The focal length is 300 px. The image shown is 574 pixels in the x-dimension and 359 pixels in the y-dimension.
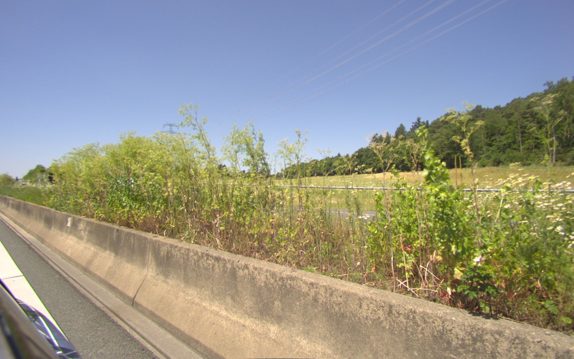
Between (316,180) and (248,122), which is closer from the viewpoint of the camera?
(316,180)

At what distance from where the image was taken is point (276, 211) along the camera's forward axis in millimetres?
3791

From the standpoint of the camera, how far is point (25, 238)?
346 inches

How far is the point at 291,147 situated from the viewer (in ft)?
10.3

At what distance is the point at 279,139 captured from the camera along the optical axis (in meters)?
3.64

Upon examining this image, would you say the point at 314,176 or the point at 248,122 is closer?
the point at 314,176

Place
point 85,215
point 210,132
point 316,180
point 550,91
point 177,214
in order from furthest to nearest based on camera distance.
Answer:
point 85,215 → point 177,214 → point 210,132 → point 316,180 → point 550,91

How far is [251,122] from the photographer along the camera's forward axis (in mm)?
4322

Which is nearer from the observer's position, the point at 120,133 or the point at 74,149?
the point at 120,133

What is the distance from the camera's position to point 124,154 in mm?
5889

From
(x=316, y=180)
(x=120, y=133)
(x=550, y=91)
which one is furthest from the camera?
(x=120, y=133)

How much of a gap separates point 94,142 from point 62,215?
219 centimetres

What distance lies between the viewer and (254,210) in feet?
12.8

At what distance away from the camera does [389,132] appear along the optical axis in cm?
201

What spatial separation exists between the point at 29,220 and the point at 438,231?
14159 mm

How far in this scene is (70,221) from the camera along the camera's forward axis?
6617 mm

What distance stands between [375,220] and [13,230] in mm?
14350

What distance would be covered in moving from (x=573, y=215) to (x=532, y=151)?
323 feet

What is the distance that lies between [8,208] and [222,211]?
1685 centimetres

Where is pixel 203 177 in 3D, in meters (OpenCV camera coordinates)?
(-1.02, -0.01, 3.87)

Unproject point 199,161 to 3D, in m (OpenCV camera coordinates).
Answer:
(-1.23, -0.25, 4.39)

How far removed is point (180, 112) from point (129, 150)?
3.24 metres

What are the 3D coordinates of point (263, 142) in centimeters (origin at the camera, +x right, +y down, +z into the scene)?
(-27, -49, 423)
